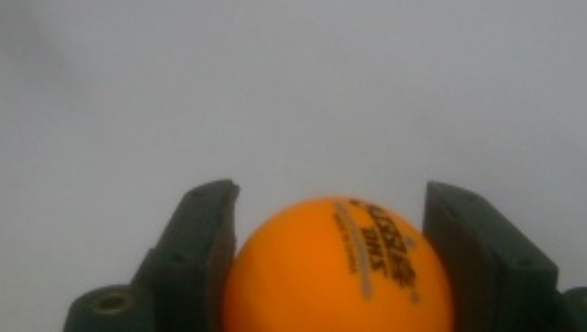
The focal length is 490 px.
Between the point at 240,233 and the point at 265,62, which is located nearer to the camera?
the point at 240,233

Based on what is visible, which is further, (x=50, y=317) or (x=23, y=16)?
(x=23, y=16)

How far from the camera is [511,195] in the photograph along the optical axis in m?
0.175

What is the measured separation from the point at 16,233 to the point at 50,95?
0.222ft

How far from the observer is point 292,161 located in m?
0.188

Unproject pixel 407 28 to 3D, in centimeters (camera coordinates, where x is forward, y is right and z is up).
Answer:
(22.8, 5.2, 6.3)

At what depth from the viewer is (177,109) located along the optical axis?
205mm

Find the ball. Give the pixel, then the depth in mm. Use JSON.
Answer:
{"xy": [337, 312], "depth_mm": 61}

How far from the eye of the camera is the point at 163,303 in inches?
2.75

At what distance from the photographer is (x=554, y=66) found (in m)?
0.211

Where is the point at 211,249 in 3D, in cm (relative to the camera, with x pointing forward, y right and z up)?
(7.6, -1.3, -1.3)

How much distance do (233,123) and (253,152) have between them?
18 mm

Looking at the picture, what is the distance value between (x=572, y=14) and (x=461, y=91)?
7.4 centimetres

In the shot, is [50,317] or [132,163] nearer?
[50,317]

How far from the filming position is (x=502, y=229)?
0.264 ft

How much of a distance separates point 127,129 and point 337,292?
6.30 inches

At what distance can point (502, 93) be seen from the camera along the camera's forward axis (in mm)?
203

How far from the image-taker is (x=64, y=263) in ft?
0.549
